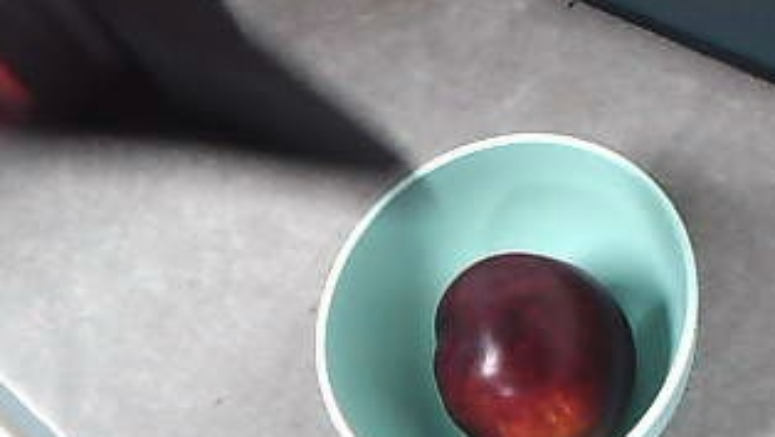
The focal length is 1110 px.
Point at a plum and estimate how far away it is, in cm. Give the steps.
Pixel: (531, 354)
Edges: (436, 346), (631, 370)
Size in the image = √((631 − 436)² + (370 − 346)²) = 196 px
True size ≈ 6.0 cm
Depth = focal length × true size ÷ size in the image = 1110 × 6.0 ÷ 196 = 34.0 cm
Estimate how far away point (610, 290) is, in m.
0.369
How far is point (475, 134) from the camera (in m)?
0.427
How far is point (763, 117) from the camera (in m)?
0.383
